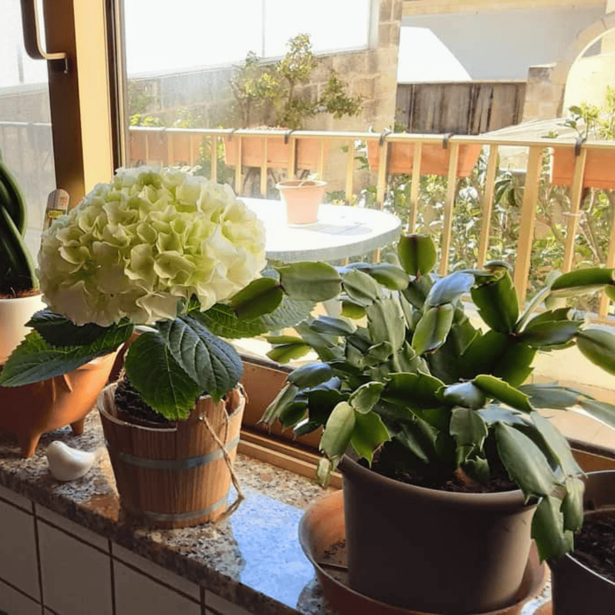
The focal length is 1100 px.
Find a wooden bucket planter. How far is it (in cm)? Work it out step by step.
Location: (173, 462)
Edge pixels: (115, 478), (237, 443)
Size in the image = sqrt((237 - 115)^2 + (478 - 443)^2) = 127 px
Actual size ≈ 12.5 cm
Distance from the camera = focal length * actual size / size in the image = 1100 * 12.5 / 127 = 108.3 cm
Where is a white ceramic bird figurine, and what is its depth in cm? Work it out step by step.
Location: (70, 460)
Edge pixels: (47, 460), (97, 460)
Size in the image = 97 - 47 = 50 px
Actual size ≈ 5.6 cm
Distance from the camera = focal length * actual size / size in the image = 1100 * 5.6 / 50 = 123.2 cm
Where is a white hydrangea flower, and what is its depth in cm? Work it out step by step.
Location: (149, 248)
Edge pixels: (38, 272), (261, 224)
Size in the image = sqrt((261 - 38)^2 + (272 - 224)^2) = 228 px
Actual size ≈ 20.3 cm
Distance from the camera = focal length * actual size / size in the image = 1100 * 20.3 / 228 = 97.9 cm
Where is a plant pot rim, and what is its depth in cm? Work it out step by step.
Location: (437, 493)
Edge pixels: (339, 467), (535, 506)
Size in the image = sqrt((535 - 339)^2 + (506 - 467)^2) = 200 px
Actual size ≈ 16.3 cm
Distance from the camera = focal length * actual size / size in the image = 1100 * 16.3 / 200 = 89.7 cm
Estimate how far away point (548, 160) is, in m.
1.187
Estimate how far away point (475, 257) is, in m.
1.278
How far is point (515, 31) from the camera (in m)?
1.040
